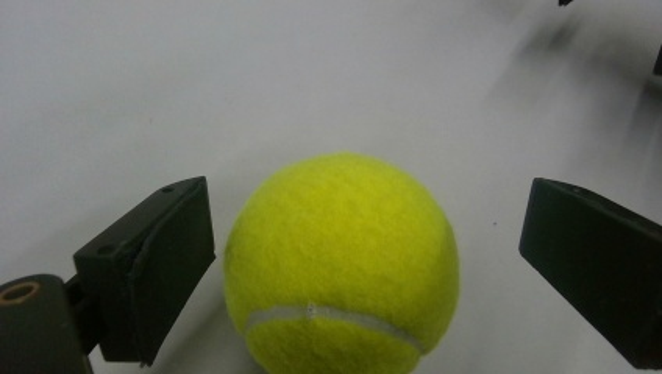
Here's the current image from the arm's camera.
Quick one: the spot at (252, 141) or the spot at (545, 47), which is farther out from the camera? The spot at (545, 47).
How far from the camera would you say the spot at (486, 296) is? 0.15 m.
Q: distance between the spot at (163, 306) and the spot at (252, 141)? 0.09 m.
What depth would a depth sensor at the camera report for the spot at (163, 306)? 0.07 m.
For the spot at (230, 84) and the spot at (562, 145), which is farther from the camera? The spot at (562, 145).
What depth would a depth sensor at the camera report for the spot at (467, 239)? 0.16 m.
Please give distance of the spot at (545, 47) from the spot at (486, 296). 0.20 m.
